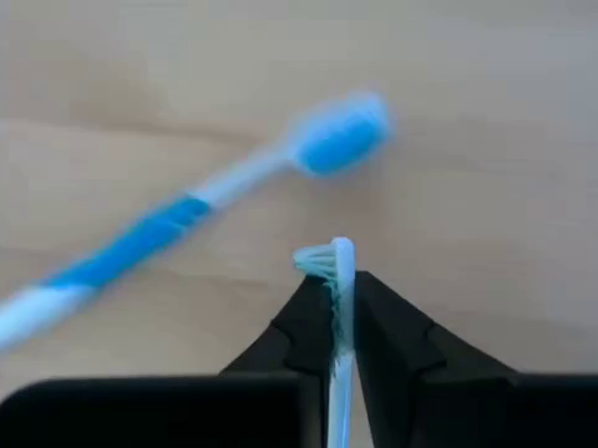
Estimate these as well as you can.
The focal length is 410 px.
From the lens, pixel (399, 279) is about 13.1 cm away.
From the lens, pixel (24, 263) is about 14.8 cm away.
From the lens, pixel (557, 355) is about 12.6 cm away.
From the lens, pixel (435, 146) is about 12.9 cm away.
From the lens, pixel (94, 225) is about 14.4 cm away.
From the lens, pixel (317, 36) is about 13.2 cm away.
